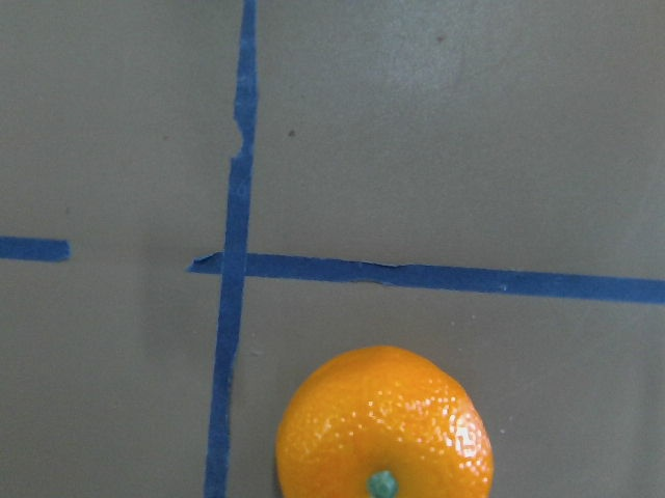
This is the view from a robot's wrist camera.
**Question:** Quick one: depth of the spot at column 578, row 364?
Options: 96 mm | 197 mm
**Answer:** 197 mm

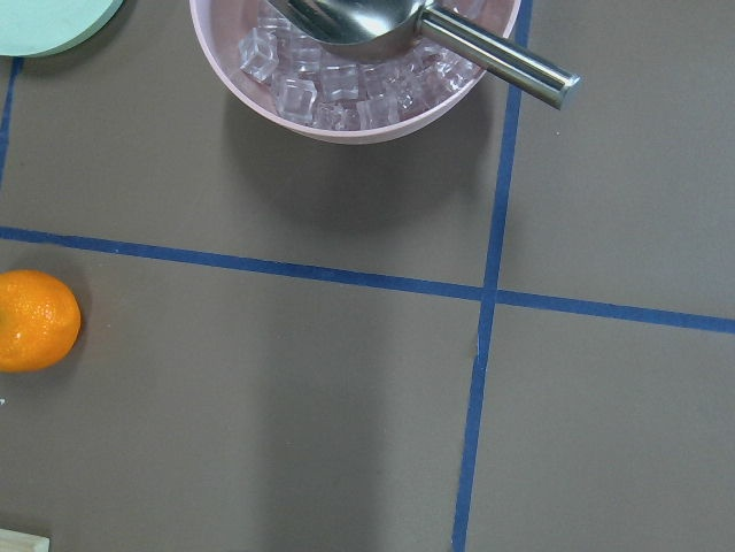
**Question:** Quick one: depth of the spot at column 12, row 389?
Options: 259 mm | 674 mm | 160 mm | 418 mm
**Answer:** 418 mm

